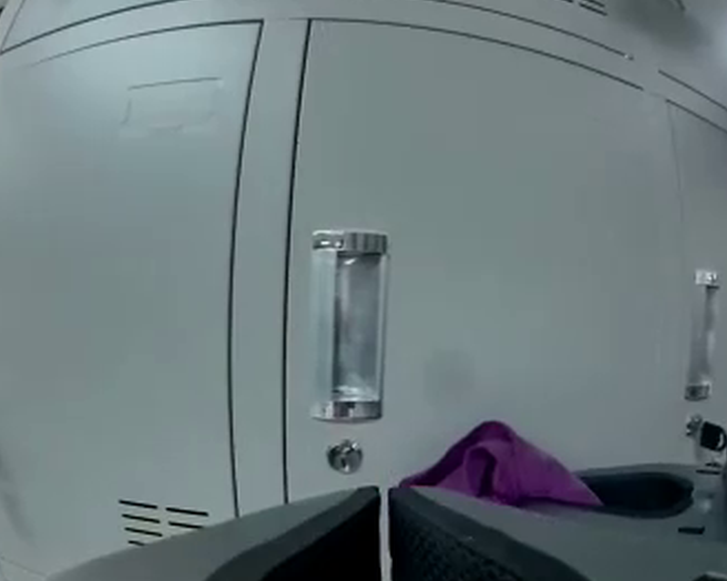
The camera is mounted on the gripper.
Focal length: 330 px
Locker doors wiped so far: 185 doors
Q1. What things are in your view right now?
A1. Locker doors, recessed handles, locks, a key, vent slots, a purple cloth and gripper fingers.

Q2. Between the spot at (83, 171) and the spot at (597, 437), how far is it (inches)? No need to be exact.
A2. roughly 15 in

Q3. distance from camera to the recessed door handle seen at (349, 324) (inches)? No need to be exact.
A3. About 7 in from the camera.

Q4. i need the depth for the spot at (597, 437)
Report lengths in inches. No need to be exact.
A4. 7 in.

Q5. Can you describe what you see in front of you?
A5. I see a close, wide-angle view of grey locker doors with shiny recessed handles and locks, with a purple cloth near my gripper at the bottom.

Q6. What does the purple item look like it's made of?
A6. Soft fabric.

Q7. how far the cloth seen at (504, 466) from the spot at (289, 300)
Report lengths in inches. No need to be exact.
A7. Somewhere around 6 in.

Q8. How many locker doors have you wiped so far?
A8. 185 doors.

